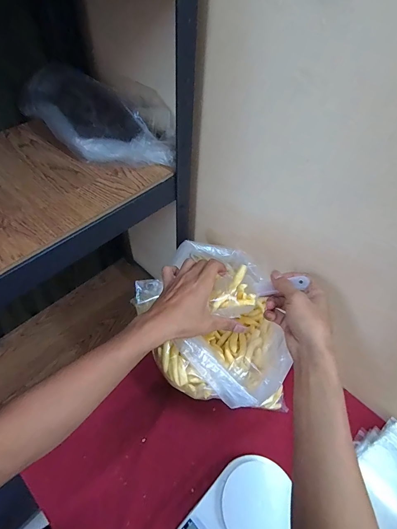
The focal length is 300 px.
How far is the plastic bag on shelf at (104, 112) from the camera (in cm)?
50.3
